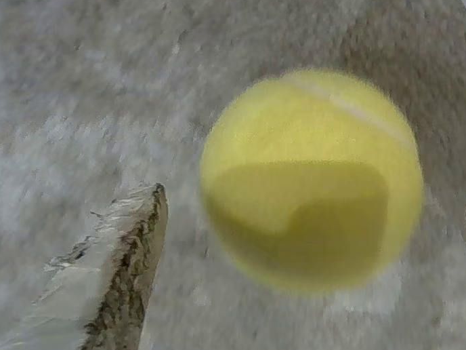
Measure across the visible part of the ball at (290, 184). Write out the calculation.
True size ≈ 6.4 cm
Opposite edges: (202, 203), (418, 159)
Apparent size = √((418 - 202)² + (203 - 159)²) = 220 px
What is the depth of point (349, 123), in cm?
11.3
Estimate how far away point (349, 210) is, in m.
0.119
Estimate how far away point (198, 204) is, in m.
0.180
